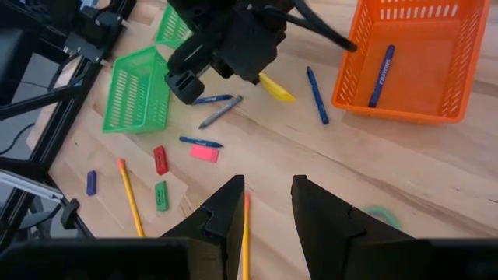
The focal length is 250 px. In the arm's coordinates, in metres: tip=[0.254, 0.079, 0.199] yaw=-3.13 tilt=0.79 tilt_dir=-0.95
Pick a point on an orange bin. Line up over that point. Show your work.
Orange bin: pixel (433, 28)
Going straight down, the gripper lands at: (349, 200)
Error right in the picture ≈ 0.110 m
Error up in the picture ≈ 0.193 m
Picture right, in the arm's axes = (cos(yaw), sin(yaw)) = (cos(-3.13), sin(-3.13)) = (-1.000, -0.012)
Picture up, in the arm's axes = (-sin(yaw), cos(yaw)) = (0.012, -1.000)
Move = error right · picture right + error up · picture up = 0.110 · (-1.000, -0.012) + 0.193 · (0.012, -1.000) = (-0.108, -0.194) m
Target = tip + move = (0.254, 0.079) + (-0.108, -0.194) = (0.146, -0.115) m
Distance to move = √((-0.108)² + (-0.194)²) = 0.222 m
Lined up already (within 0.02 m)? 0.222 ≥ 0.02, so no
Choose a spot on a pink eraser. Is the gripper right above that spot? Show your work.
Pink eraser: pixel (205, 152)
Going straight down, the gripper lands at: (349, 200)
Error right in the picture ≈ -0.207 m
Error up in the picture ≈ 0.077 m
Picture right, in the arm's axes = (cos(yaw), sin(yaw)) = (cos(-3.13), sin(-3.13)) = (-1.000, -0.012)
Picture up, in the arm's axes = (-sin(yaw), cos(yaw)) = (0.012, -1.000)
Move = error right · picture right + error up · picture up = -0.207 · (-1.000, -0.012) + 0.077 · (0.012, -1.000) = (0.208, -0.075) m
Target = tip + move = (0.254, 0.079) + (0.208, -0.075) = (0.462, 0.004) m
Distance to move = √(0.208² + (-0.075)²) = 0.221 m
Lined up (within 0.02 m)? 0.221 ≥ 0.02, so no
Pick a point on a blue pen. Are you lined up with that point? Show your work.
Blue pen: pixel (312, 78)
Going straight down, the gripper lands at: (349, 200)
Error right in the picture ≈ -0.031 m
Error up in the picture ≈ 0.162 m
Picture right, in the arm's axes = (cos(yaw), sin(yaw)) = (cos(-3.13), sin(-3.13)) = (-1.000, -0.012)
Picture up, in the arm's axes = (-sin(yaw), cos(yaw)) = (0.012, -1.000)
Move = error right · picture right + error up · picture up = -0.031 · (-1.000, -0.012) + 0.162 · (0.012, -1.000) = (0.033, -0.162) m
Target = tip + move = (0.254, 0.079) + (0.033, -0.162) = (0.287, -0.083) m
Distance to move = √(0.033² + (-0.162)²) = 0.165 m
Lined up (within 0.02 m)? 0.165 ≥ 0.02, so no
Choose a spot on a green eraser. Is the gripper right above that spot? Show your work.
Green eraser: pixel (161, 189)
Going straight down, the gripper lands at: (349, 200)
Error right in the picture ≈ -0.294 m
Error up in the picture ≈ 0.023 m
Picture right, in the arm's axes = (cos(yaw), sin(yaw)) = (cos(-3.13), sin(-3.13)) = (-1.000, -0.012)
Picture up, in the arm's axes = (-sin(yaw), cos(yaw)) = (0.012, -1.000)
Move = error right · picture right + error up · picture up = -0.294 · (-1.000, -0.012) + 0.023 · (0.012, -1.000) = (0.294, -0.019) m
Target = tip + move = (0.254, 0.079) + (0.294, -0.019) = (0.548, 0.060) m
Distance to move = √(0.294² + (-0.019)²) = 0.295 m
Lined up (within 0.02 m)? 0.295 ≥ 0.02, so no
